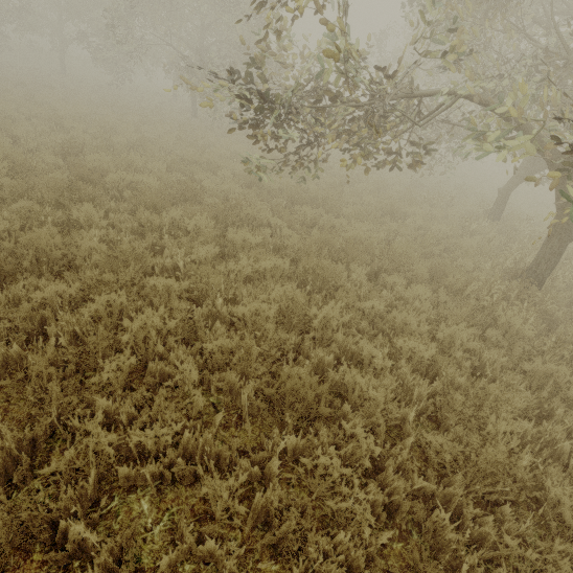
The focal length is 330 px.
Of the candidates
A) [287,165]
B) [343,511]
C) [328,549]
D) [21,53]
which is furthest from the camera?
[21,53]

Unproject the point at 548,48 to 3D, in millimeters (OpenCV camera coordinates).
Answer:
(5524, -5018, 6997)

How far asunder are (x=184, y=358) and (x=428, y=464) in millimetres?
2841

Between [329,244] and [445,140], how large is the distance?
1078 centimetres

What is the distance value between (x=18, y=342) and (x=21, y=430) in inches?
40.1

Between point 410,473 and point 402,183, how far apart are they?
13.2 meters

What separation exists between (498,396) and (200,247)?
469cm

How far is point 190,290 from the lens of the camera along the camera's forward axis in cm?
481

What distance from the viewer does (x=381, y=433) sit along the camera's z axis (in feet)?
10.9

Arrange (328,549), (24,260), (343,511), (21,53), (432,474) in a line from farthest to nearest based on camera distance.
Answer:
(21,53)
(24,260)
(432,474)
(343,511)
(328,549)

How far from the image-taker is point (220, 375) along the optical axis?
3700mm

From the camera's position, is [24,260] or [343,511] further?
[24,260]

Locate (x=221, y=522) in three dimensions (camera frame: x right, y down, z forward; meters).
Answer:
(-0.52, 1.89, 2.68)

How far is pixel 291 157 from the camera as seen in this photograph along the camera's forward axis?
539 inches

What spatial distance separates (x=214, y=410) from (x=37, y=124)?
13079 mm

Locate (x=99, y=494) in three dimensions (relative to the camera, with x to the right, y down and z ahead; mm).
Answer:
(-1457, 1620, 2627)

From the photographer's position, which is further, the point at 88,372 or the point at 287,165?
the point at 287,165

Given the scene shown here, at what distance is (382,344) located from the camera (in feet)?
15.1

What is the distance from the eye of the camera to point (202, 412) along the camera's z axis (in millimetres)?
3505

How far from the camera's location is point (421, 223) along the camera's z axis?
928 centimetres

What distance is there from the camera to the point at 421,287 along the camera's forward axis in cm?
583

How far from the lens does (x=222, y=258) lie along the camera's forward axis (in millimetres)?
6473

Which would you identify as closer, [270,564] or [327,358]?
[270,564]
